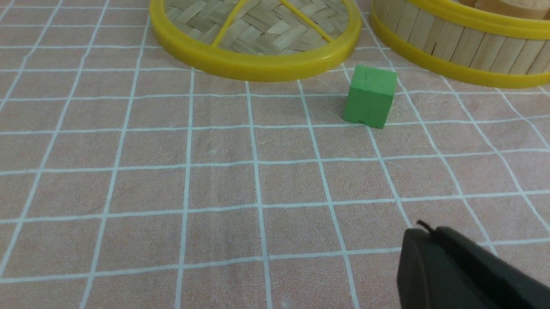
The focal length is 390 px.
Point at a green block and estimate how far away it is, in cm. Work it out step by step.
Pixel: (370, 101)
Endpoints: (363, 124), (377, 68)
Span in pixels = √((377 − 363)² + (124 − 68)²) = 58 px
Actual span ≈ 4.7 cm
Distance from the camera = focal length × actual span ÷ span in pixels = 390 × 4.7 ÷ 58 = 31.6 cm
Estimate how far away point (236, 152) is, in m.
0.290
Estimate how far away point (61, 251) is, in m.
0.224
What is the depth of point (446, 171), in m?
0.296
